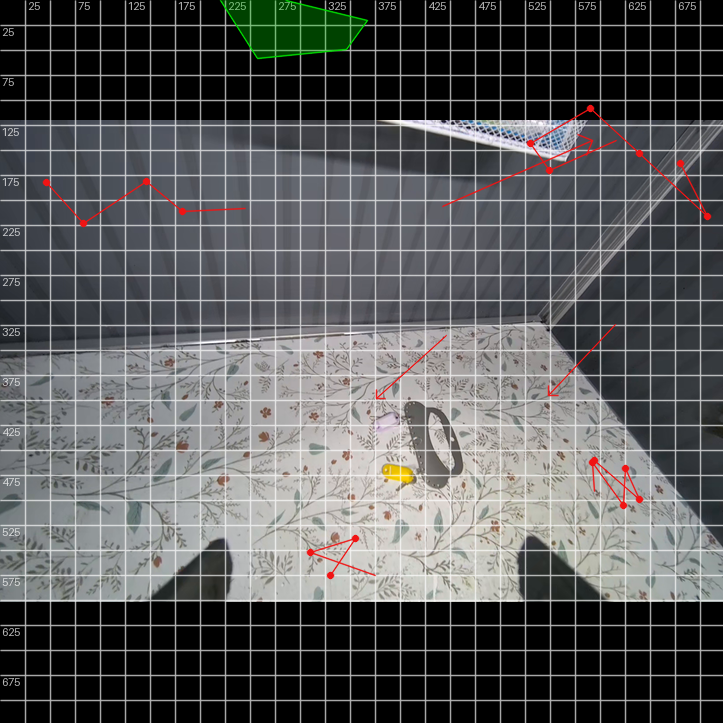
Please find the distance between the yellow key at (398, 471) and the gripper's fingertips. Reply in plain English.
It's 14.8 inches.
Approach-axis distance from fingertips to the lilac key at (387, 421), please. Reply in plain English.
14.0 inches along the approach axis.
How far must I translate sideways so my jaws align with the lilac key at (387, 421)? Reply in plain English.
I'd say 0.9 inches right.
